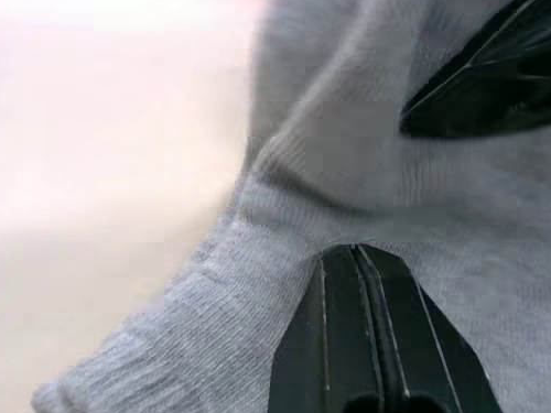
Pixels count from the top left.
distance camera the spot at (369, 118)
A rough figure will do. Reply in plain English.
Somewhere near 9 cm.
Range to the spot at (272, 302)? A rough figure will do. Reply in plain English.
Estimated at 9 cm.
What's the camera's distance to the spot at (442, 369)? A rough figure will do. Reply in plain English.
6 cm.
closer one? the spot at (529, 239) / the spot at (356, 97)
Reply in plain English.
The nearer one is the spot at (356, 97).
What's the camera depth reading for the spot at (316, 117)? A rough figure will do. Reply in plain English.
It's roughly 9 cm from the lens.
